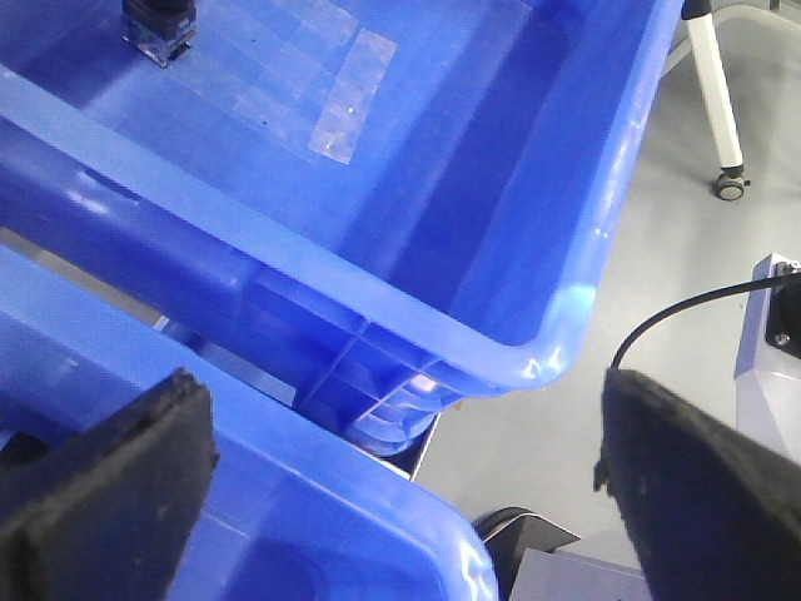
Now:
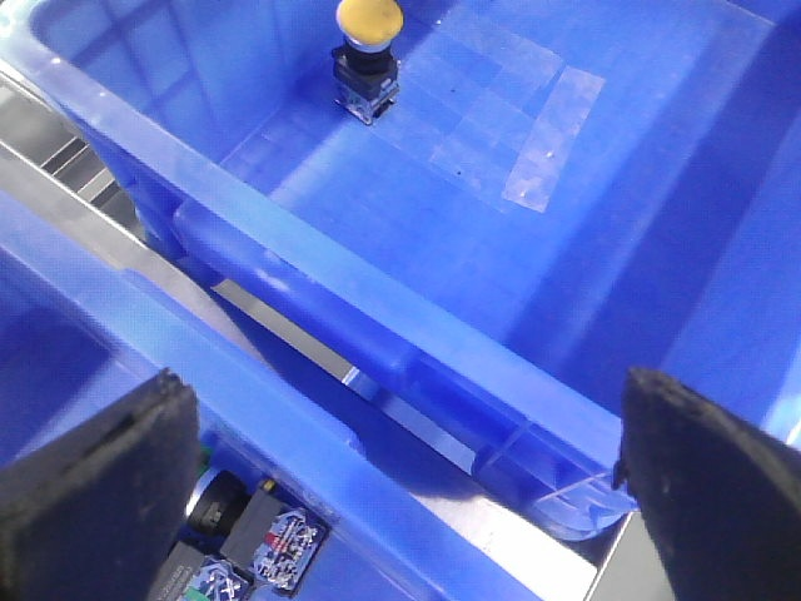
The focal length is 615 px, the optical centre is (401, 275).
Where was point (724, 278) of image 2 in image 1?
[501, 221]
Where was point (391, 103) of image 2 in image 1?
[188, 46]
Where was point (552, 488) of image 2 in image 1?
[375, 400]
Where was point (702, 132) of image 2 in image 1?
[479, 98]
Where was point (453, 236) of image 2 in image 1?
[263, 184]
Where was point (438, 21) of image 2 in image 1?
out of view
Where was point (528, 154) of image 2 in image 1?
[331, 109]
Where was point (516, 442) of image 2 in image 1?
[343, 357]
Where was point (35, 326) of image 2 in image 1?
out of view
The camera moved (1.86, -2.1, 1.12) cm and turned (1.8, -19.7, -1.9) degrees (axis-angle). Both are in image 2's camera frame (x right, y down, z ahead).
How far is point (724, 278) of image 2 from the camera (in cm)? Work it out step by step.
Match in image 1: (501, 221)
Lens distortion: small
Without the rotation = (501, 221) rotated by (-1.8, 19.7, 1.9) degrees = (742, 243)
Disparity in y = 243 - 278 = -35 px
Pixels from centre = 243 - 275 = -32 px
Depth = (focal length * move down - pixels from centre * move ahead) / disparity = (615 * (-2.1) - (-32) * 1.12) / (-35) = (-1291.5 - (-35.84)) / (-35) = -1255.66 / (-35) = 35.9 cm
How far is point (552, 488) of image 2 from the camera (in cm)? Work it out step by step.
Match in image 1: (375, 400)
Lens distortion: small
Without the rotation = (375, 400) rotated by (-1.8, 19.7, 1.9) degrees = (588, 429)
Disparity in y = 429 - 488 = -59 px
Pixels from centre = 429 - 275 = 154 px
Depth = (focal length * move down - pixels from centre * move ahead) / disparity = (615 * (-2.1) - 154 * 1.12) / (-59) = (-1291.5 - 172.48) / (-59) = -1463.98 / (-59) = 24.8 cm
